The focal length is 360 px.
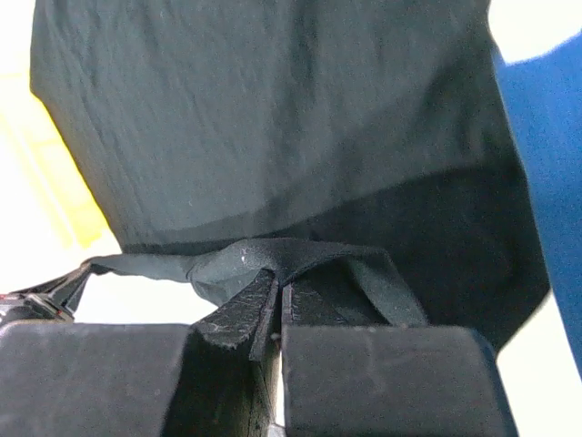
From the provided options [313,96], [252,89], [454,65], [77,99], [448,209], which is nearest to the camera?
[454,65]

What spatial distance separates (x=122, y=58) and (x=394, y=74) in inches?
11.89

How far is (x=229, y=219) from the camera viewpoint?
338mm

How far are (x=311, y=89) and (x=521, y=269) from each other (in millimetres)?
146

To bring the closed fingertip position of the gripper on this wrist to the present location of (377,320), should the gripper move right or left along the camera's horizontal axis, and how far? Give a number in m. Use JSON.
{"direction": "right", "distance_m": 0.043}

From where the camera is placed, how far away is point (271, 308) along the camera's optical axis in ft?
0.301

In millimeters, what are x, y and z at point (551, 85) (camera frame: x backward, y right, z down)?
(-72, 52, -27)

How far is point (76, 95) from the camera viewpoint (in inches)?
19.09

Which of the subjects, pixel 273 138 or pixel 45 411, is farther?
pixel 273 138

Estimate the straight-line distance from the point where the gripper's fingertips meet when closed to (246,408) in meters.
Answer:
0.088

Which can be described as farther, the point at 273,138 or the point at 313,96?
the point at 273,138

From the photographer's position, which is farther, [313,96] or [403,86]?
[313,96]

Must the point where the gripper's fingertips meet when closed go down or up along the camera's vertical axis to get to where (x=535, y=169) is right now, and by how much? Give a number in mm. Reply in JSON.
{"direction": "up", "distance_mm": 29}

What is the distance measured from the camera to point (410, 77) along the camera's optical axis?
16.8 centimetres

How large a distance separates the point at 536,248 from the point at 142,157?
0.399 meters

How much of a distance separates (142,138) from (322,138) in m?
0.263

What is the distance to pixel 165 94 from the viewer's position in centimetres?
32.5

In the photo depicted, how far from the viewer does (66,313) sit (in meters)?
0.537

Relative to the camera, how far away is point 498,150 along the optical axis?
0.504ft

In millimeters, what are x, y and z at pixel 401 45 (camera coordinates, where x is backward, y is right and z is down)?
(-165, 48, -80)

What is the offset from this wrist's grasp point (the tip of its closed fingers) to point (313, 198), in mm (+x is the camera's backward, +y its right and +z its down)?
(-99, 16, -31)

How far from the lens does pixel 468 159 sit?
164 millimetres

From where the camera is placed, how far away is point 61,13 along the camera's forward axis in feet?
1.341

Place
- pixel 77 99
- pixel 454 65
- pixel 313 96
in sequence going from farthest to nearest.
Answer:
pixel 77 99 > pixel 313 96 > pixel 454 65

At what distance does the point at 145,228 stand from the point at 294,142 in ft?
1.160

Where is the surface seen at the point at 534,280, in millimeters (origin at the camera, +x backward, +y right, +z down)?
(-166, 111, 30)

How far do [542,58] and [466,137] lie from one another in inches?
3.66
